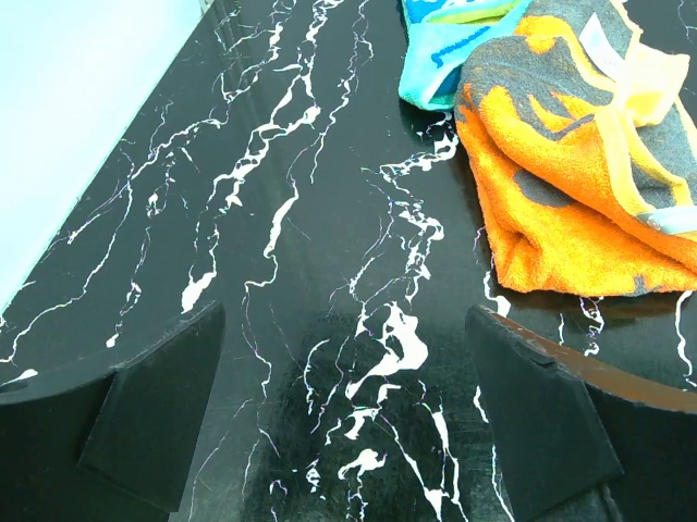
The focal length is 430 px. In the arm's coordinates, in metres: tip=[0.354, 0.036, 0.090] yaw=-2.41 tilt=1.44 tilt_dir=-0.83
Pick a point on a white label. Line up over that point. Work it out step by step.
White label: at (603, 54)
Spot straight below the gripper: (355, 388)
Gap right in the image ≈ 0.187 m
Gap up in the image ≈ 0.241 m
Image right, in the arm's axes = (cos(yaw), sin(yaw)) = (cos(-2.41), sin(-2.41)) = (-0.744, -0.668)
Image up, in the arm's axes = (-sin(yaw), cos(yaw)) = (0.668, -0.744)
Move = gap right × image right + gap up × image up = 0.187 × (-0.744, -0.668) + 0.241 × (0.668, -0.744) = (0.022, -0.304) m
Target = tip + move = (0.354, 0.036) + (0.022, -0.304) = (0.376, -0.268) m
Distance to move = √(0.022² + (-0.304)²) = 0.305 m
Lined up before the move (within 0.02 m)? 0.305 ≥ 0.02, so no
